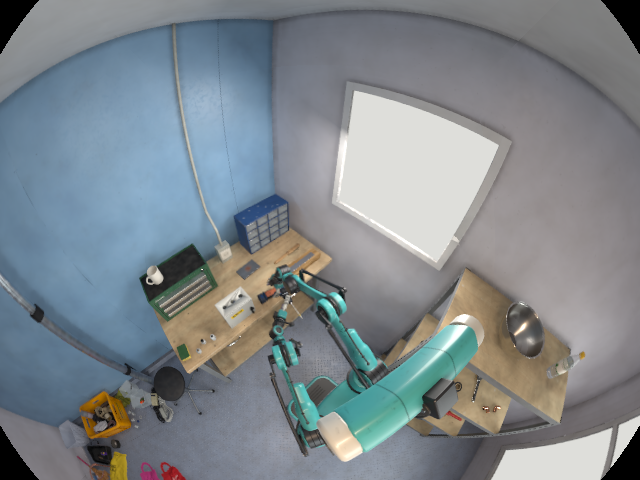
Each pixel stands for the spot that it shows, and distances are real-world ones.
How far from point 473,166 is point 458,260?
0.479 metres

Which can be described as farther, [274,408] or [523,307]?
[274,408]

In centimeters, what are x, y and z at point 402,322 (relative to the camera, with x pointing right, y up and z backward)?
(61.9, -61.9, -151.8)

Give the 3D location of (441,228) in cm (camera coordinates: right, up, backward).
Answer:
(57.6, 5.5, -95.0)

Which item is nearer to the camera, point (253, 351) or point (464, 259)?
point (464, 259)

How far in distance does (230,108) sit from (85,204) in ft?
3.287

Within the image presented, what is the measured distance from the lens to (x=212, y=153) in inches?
47.07

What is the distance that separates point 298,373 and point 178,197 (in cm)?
179.3

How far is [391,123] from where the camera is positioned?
857mm

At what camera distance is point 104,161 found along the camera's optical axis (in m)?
0.685

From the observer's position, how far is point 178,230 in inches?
50.51

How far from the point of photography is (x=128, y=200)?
901mm

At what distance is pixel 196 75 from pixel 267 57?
18.71 inches

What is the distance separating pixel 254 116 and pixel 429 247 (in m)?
1.321

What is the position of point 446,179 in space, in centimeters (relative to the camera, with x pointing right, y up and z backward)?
(53.6, 25.7, -81.7)

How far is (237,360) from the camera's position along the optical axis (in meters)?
1.651

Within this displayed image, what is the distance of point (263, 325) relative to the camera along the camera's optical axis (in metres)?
1.918

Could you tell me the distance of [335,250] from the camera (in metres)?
1.652

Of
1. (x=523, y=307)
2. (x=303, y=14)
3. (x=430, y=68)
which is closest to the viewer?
(x=430, y=68)

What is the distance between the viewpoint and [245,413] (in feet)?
4.920

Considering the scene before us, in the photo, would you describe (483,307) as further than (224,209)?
No

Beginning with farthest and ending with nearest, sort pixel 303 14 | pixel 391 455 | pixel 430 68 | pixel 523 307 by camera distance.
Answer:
pixel 391 455 > pixel 303 14 > pixel 523 307 > pixel 430 68

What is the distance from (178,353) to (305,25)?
202.3 centimetres
